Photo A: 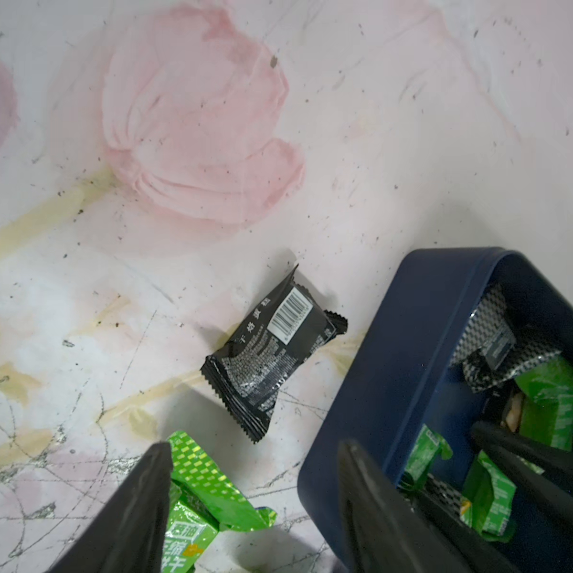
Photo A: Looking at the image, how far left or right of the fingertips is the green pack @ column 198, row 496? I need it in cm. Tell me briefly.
Approximately 2.8 cm to the left.

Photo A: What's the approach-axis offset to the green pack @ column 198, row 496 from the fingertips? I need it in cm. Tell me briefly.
Close to 3.5 cm.

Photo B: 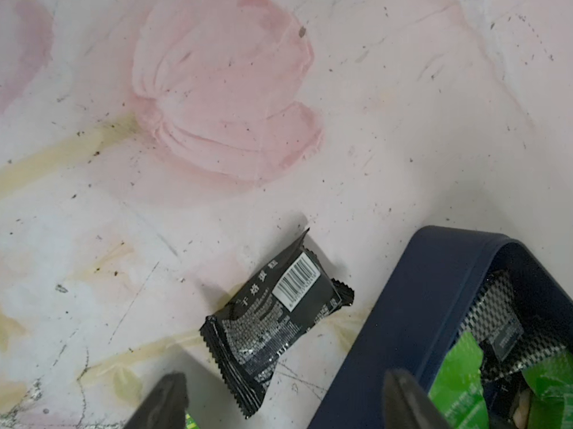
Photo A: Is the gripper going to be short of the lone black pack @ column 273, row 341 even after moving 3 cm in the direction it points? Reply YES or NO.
YES

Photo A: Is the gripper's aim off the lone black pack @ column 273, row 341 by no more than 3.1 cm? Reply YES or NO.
YES

